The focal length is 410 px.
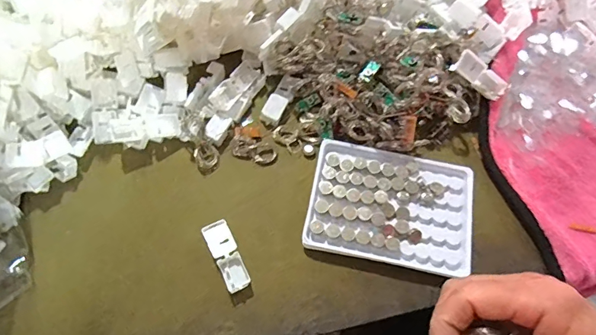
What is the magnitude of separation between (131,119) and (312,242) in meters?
0.185

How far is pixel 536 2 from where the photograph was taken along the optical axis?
16.06 inches

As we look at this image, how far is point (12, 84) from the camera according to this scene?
31.4cm

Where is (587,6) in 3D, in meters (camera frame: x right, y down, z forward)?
(0.295, -0.165, 0.419)

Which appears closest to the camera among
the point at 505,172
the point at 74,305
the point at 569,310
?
the point at 569,310

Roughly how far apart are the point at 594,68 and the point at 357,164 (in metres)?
0.268

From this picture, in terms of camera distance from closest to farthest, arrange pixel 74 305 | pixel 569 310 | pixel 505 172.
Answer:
1. pixel 569 310
2. pixel 74 305
3. pixel 505 172

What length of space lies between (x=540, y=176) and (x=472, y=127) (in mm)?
71

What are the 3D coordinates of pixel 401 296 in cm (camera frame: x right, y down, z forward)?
(7.9, 9.9, 31.4)

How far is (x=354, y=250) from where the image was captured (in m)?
0.319

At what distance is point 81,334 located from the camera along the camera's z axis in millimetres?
297

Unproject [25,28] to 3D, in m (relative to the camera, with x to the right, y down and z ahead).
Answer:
(-0.210, -0.108, 0.317)

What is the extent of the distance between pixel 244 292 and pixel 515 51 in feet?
1.064

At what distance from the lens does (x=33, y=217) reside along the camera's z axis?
0.327 meters

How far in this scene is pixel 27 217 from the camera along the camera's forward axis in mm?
326

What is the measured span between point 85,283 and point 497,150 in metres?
0.358

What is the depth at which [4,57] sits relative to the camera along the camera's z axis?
1.017 ft

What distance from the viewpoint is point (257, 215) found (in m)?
0.336

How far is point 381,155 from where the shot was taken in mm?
353

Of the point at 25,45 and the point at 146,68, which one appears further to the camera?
the point at 146,68

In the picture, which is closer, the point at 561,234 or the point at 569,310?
the point at 569,310

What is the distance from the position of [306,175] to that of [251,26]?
5.57 inches

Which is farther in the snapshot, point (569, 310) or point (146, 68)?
point (146, 68)
